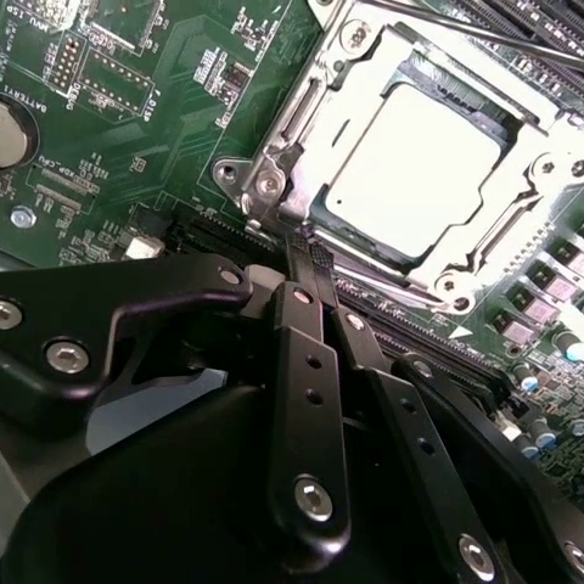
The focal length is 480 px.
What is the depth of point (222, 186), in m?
0.152
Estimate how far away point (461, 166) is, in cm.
14.2
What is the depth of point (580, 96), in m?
0.138
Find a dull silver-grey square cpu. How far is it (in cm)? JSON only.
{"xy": [428, 156], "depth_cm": 14.0}
